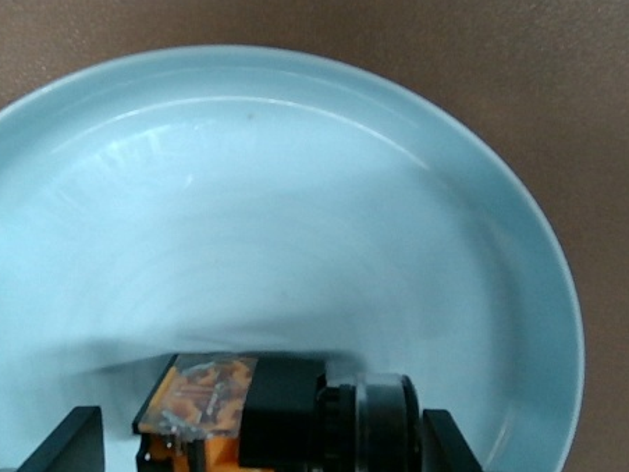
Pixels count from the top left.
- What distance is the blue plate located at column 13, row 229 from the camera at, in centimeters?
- approx. 13.2cm
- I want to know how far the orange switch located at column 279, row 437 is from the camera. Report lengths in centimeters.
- approx. 12.4cm
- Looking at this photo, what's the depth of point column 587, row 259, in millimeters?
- approx. 158mm
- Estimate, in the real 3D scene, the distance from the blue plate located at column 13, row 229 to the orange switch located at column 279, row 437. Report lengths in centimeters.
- approx. 8.3cm
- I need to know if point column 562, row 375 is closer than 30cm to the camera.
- yep
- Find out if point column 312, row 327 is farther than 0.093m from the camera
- yep
